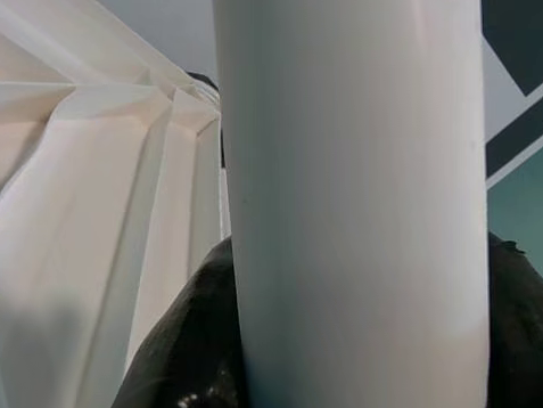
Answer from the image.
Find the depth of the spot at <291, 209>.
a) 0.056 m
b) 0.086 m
a
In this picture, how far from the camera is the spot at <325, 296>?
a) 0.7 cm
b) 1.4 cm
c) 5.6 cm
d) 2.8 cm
c
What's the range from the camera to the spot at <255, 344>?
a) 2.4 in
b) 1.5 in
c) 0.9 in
a
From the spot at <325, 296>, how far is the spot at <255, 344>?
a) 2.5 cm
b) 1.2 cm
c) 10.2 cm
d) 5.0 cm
b
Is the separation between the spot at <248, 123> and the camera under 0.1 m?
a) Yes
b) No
a
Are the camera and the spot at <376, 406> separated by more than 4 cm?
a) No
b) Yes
b
